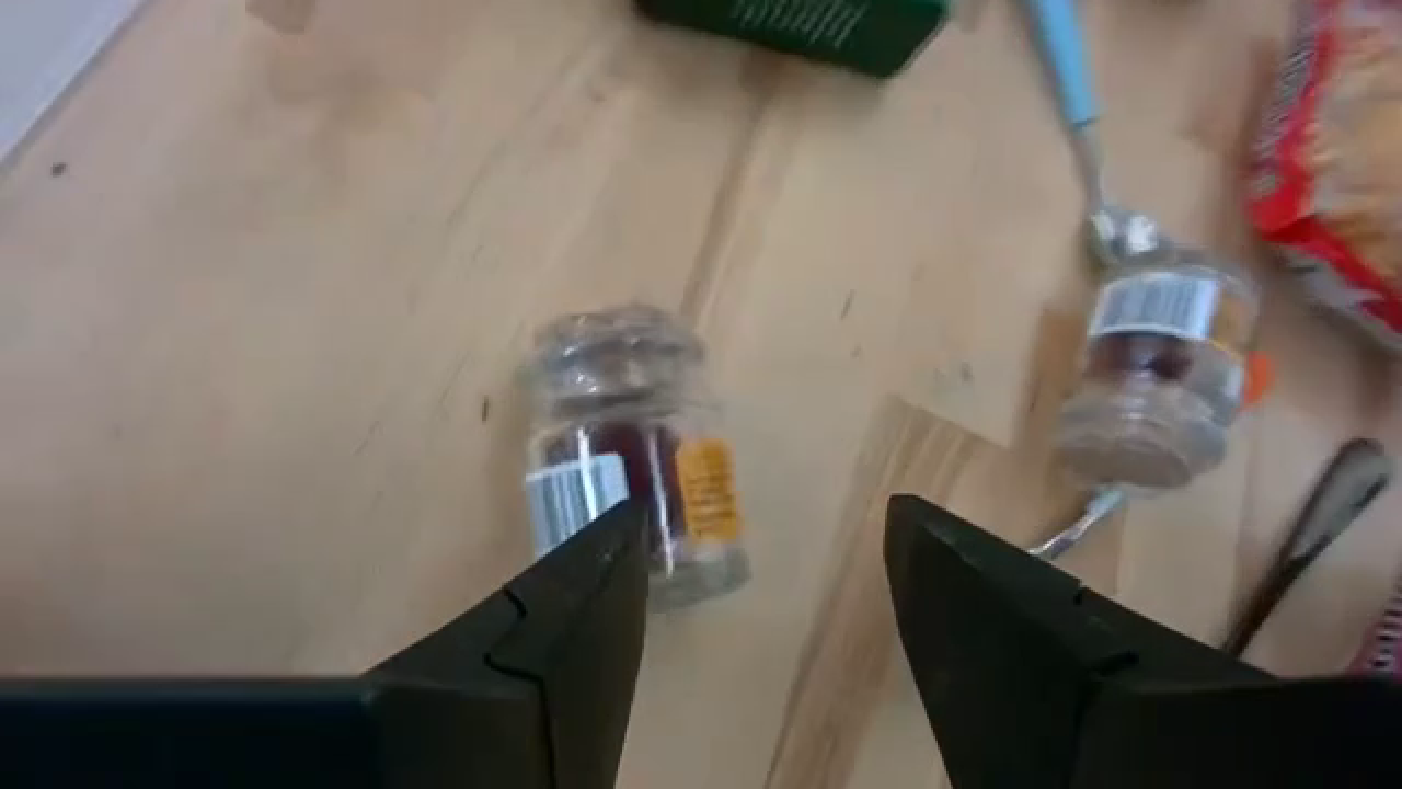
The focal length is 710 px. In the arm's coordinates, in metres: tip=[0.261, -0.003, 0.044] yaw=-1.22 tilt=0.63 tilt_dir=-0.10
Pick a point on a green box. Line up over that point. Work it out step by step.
Green box: at (868, 44)
Spot straight below the gripper: (721, 529)
Gap right in the picture ≈ 0.052 m
Gap up in the picture ≈ 0.134 m
Picture right, in the arm's axes = (cos(yaw), sin(yaw)) = (cos(-1.22), sin(-1.22)) = (0.344, -0.939)
Picture up, in the arm's axes = (-sin(yaw), cos(yaw)) = (0.939, 0.344)
Move = gap right × picture right + gap up × picture up = 0.052 × (0.344, -0.939) + 0.134 × (0.939, 0.344) = (0.144, -0.003) m
Goal = tip + move = (0.261, -0.003) + (0.144, -0.003) = (0.405, -0.006) m
Distance to move = √(0.144² + (-0.003)²) = 0.144 m
Lined up before the move (within 0.02 m)? 0.144 ≥ 0.02, so no
